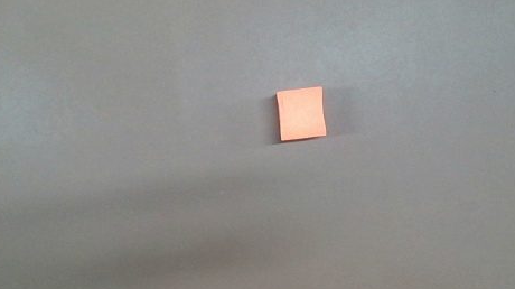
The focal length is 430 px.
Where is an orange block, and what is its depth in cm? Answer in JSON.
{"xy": [300, 105], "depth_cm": 55.8}
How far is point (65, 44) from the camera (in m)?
0.600
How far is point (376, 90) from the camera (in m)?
0.606
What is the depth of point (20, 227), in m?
0.653
